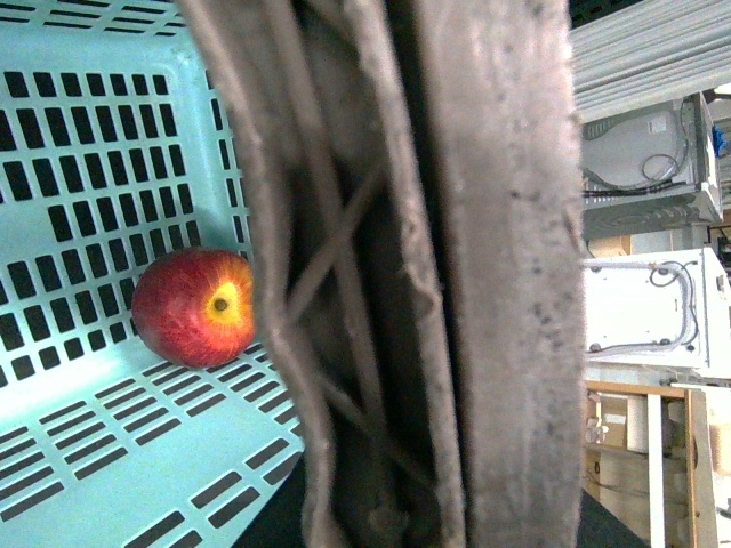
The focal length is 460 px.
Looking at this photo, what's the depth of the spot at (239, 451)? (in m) 0.226 m
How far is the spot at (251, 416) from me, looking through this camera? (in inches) 9.9 in
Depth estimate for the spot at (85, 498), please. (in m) 0.202 m
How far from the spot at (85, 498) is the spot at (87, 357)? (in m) 0.099 m
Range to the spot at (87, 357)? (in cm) 27.5 cm
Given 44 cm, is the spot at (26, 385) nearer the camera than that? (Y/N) Y
